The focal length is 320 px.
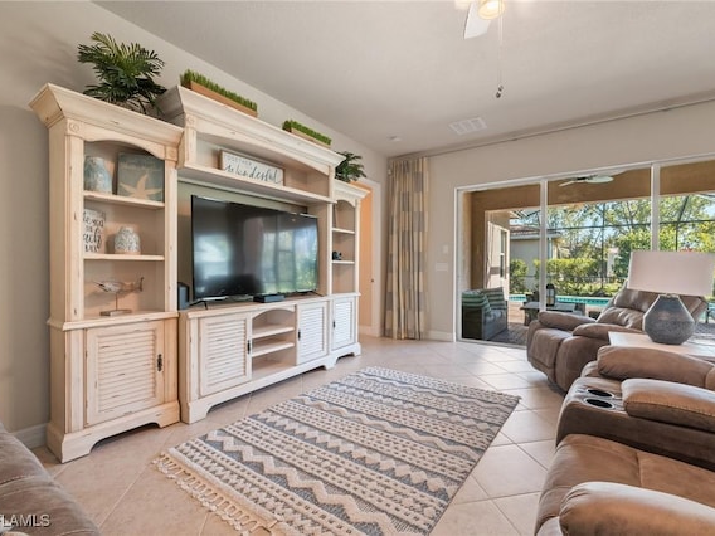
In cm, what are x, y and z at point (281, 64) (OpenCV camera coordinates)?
(-63, -170, 273)

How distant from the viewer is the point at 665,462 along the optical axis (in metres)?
1.03

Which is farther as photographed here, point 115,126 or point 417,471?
point 115,126

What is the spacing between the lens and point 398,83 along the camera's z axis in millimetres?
2972

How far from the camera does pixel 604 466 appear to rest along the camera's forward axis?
100cm

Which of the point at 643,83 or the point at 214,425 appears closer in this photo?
the point at 214,425

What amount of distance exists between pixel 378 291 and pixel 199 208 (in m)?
3.09

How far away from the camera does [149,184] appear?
7.24ft

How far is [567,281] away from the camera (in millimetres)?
3940

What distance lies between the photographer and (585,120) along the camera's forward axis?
11.8ft

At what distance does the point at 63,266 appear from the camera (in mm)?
1833

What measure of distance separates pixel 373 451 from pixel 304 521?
1.91ft

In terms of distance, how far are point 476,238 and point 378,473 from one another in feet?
12.4

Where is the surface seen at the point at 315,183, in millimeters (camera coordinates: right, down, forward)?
(-440, -895, 3429)

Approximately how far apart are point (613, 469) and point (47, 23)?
3.51 meters

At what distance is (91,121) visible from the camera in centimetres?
186

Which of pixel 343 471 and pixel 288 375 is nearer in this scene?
pixel 343 471

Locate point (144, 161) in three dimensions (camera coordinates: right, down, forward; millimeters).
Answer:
(-1410, -705, 2189)

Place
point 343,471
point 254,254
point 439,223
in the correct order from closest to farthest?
point 343,471 < point 254,254 < point 439,223

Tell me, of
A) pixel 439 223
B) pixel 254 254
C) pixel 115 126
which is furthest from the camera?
pixel 439 223

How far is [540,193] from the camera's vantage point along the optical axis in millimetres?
4080

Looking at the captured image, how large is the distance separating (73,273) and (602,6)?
356 cm

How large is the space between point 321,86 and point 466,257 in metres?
2.98
